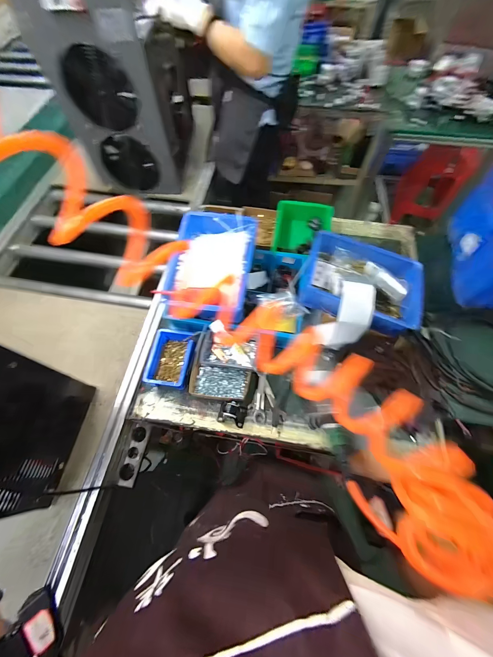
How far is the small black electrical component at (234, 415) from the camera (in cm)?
62.3
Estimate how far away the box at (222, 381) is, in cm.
66.5
